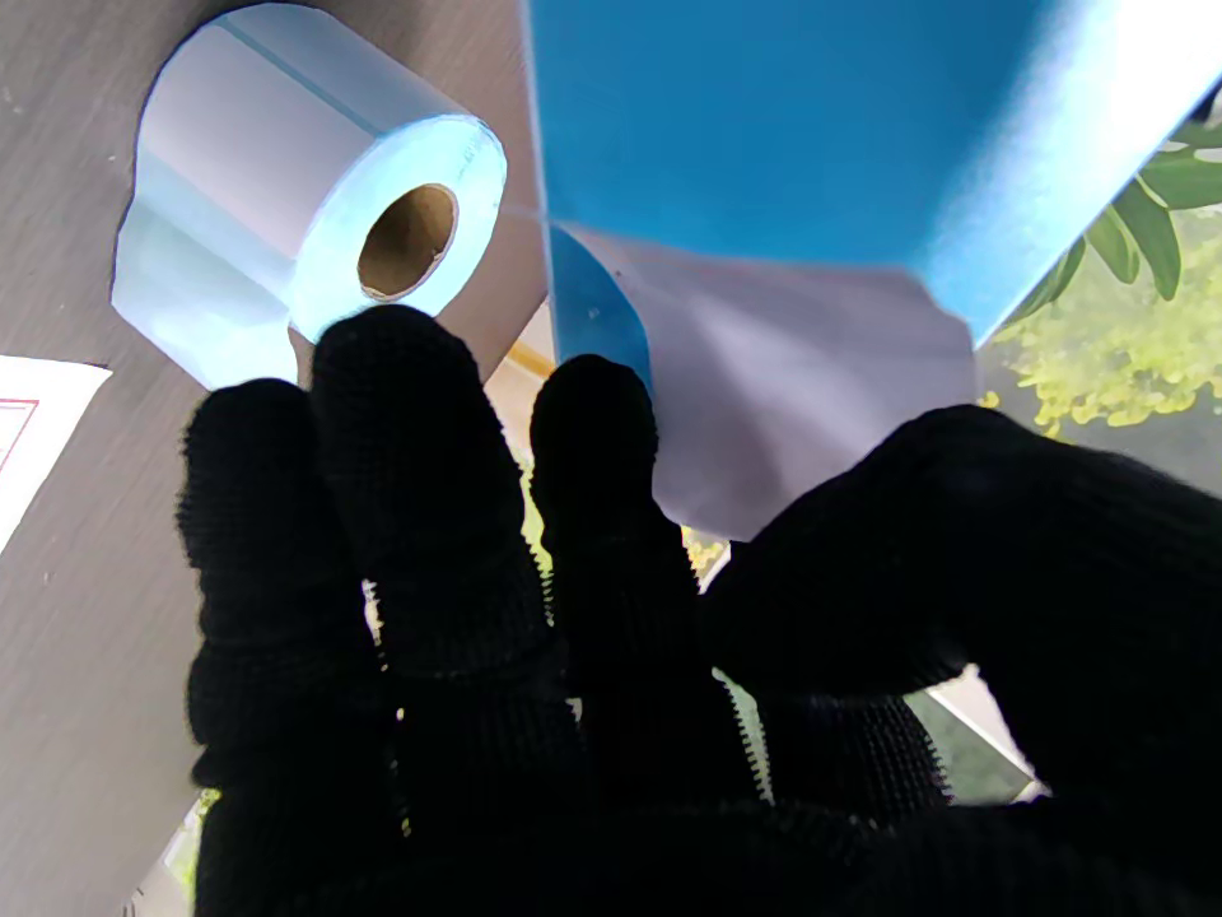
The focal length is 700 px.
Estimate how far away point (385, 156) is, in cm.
18.3
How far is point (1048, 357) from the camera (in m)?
0.375
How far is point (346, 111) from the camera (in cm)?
18.0
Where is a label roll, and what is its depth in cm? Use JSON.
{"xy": [311, 190], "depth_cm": 17.6}
